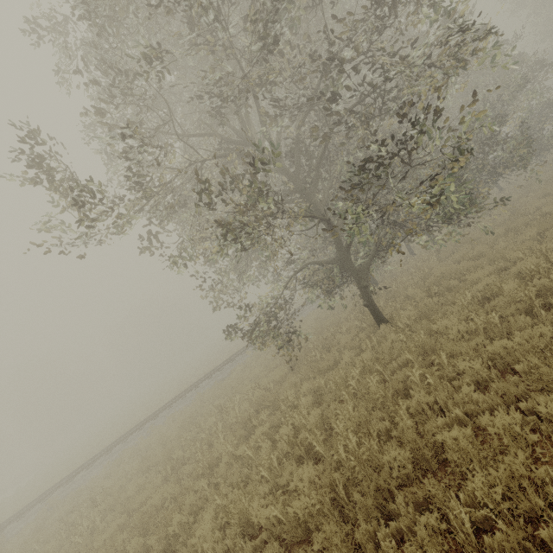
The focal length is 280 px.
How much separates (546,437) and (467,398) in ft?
3.94

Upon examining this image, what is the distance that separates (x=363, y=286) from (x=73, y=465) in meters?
28.6

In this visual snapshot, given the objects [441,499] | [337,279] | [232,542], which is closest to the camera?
[441,499]

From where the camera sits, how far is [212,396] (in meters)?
16.5

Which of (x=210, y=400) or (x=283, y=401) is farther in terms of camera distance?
(x=210, y=400)

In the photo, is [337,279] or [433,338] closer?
[433,338]

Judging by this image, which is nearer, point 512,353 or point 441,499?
point 441,499

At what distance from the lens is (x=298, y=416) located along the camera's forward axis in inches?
299

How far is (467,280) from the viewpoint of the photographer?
34.1 feet

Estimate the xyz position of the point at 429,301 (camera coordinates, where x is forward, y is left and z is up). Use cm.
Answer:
(952, -528, -85)

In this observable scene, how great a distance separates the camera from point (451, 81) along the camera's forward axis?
6324mm

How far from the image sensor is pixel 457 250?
14305 mm

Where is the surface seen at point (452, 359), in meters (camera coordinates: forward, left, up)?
(6.24, -3.97, -1.88)

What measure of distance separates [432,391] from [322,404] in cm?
374

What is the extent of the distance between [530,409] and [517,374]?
1.05m

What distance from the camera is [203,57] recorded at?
10320 millimetres

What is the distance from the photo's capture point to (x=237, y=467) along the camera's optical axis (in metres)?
7.69

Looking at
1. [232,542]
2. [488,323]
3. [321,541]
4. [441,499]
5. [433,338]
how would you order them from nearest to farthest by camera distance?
[441,499], [321,541], [232,542], [488,323], [433,338]
